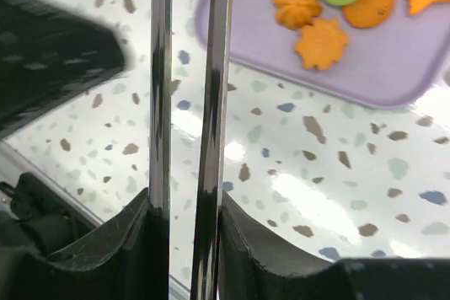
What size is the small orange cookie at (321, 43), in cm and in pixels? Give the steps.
True size ≈ 3.9 cm
Opposite edges: (310, 25), (333, 63)
Apparent size = √((333 − 310)² + (63 − 25)²) = 44 px
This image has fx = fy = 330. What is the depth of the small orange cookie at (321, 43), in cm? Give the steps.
Distance from the camera = focal length × true size / apparent size = 330 × 3.9 / 44 = 29.2 cm
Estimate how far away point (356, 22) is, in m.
0.281
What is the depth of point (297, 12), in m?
0.294
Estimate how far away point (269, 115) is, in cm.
32.9
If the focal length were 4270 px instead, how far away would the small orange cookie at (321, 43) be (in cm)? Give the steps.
Distance from the camera = focal length × true size / apparent size = 4270 × 3.9 / 44 = 378.5 cm
